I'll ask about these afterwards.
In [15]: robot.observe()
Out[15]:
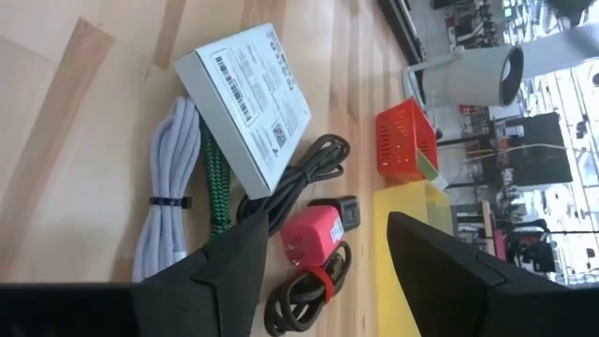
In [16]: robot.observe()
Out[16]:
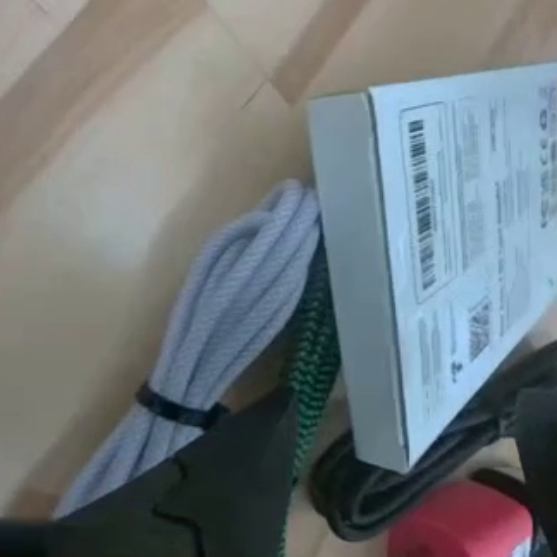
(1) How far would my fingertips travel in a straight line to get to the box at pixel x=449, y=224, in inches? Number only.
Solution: 1.8
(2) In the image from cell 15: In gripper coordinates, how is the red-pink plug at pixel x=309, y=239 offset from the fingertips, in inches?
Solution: left 0.2 / down 2.7 / forward 3.6
